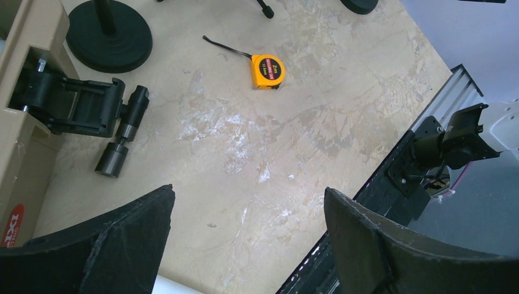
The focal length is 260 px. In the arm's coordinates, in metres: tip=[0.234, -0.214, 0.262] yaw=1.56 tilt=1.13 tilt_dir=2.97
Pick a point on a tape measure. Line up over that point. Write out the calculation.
Tape measure: at (267, 71)
Where the gripper would land: (201, 208)
Gap right in the picture: about 0.093 m
Gap up in the picture: about 0.224 m
Picture right, in the arm's axes = (cos(yaw), sin(yaw)) = (cos(1.56), sin(1.56)) = (0.011, 1.000)
Picture up, in the arm's axes = (-sin(yaw), cos(yaw)) = (-1.000, 0.011)
Move = gap right * picture right + gap up * picture up = 0.093 * (0.011, 1.000) + 0.224 * (-1.000, 0.011) = (-0.223, 0.095) m
Goal = tip + move = (0.234, -0.214) + (-0.223, 0.095) = (0.011, -0.119) m
Distance to move = sqrt((-0.223)^2 + 0.095^2) = 0.242 m
Lined up before moving (within 0.02 m)? 0.242 >= 0.02, so no
